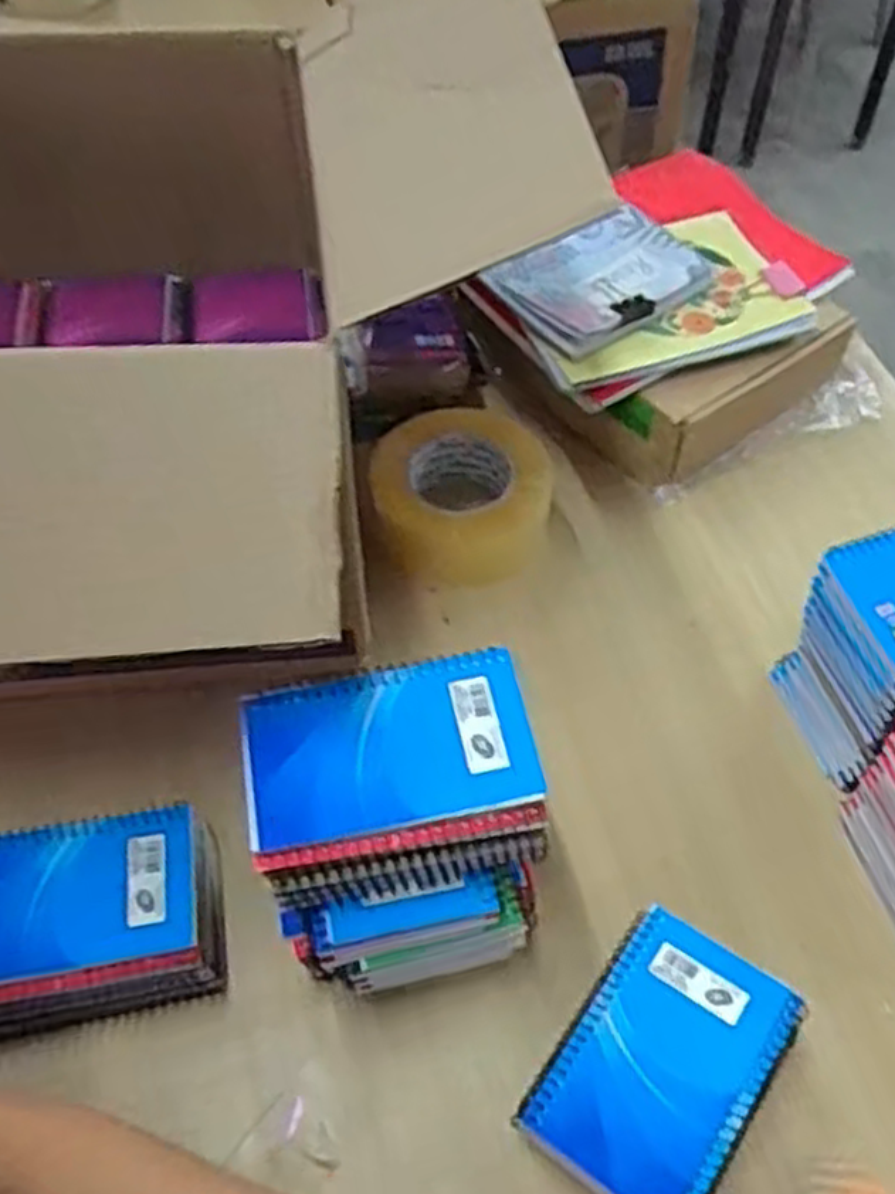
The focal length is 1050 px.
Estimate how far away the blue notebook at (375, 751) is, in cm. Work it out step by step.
Endpoints: (243, 782), (531, 725)
Real size ≈ 13.5 cm
Size in pixels = √((531 - 243)² + (782 - 725)²) = 294 px
Depth = focal length · real size / size in pixels = 1050 · 13.5 / 294 = 48.2 cm
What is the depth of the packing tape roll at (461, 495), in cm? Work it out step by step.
Endpoints: (368, 493), (553, 493)
Real size ≈ 13.5 cm
Size in pixels = 553 - 368 = 185 px
Depth = focal length · real size / size in pixels = 1050 · 13.5 / 185 = 76.6 cm
